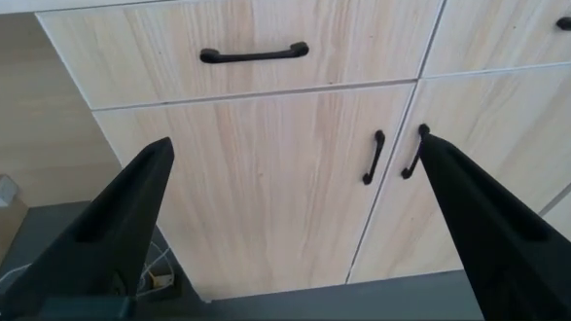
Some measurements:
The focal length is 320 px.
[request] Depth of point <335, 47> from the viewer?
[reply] The depth is 16.1 inches.
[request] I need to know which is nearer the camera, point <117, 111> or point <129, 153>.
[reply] Point <117, 111>, it seems.
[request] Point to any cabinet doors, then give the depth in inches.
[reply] <287, 189>, 26.1 inches
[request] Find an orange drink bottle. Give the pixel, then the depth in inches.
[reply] There isn't an orange drink bottle in this view.
